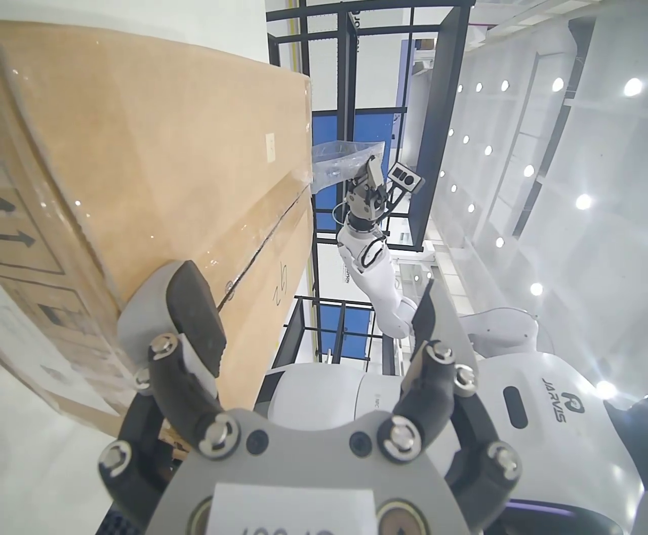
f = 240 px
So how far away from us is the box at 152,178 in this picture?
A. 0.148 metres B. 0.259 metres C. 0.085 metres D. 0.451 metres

C.

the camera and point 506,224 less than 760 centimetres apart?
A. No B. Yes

B.

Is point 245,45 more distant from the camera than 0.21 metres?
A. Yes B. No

A.

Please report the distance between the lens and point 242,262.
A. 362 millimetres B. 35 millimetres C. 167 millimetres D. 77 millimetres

C.

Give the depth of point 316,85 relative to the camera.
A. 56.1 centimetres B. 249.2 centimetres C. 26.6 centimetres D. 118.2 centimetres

B.

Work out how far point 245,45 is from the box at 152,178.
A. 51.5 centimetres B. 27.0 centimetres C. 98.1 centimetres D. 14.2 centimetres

A.

